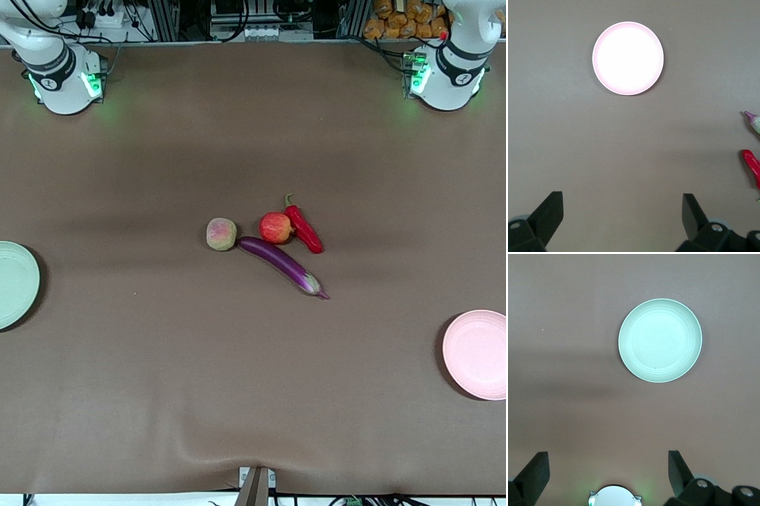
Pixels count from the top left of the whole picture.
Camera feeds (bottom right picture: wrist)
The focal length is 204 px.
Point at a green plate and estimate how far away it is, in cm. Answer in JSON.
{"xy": [659, 340], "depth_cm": 57.0}
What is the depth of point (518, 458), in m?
0.710
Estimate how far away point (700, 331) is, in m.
0.547
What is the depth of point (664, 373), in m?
0.586
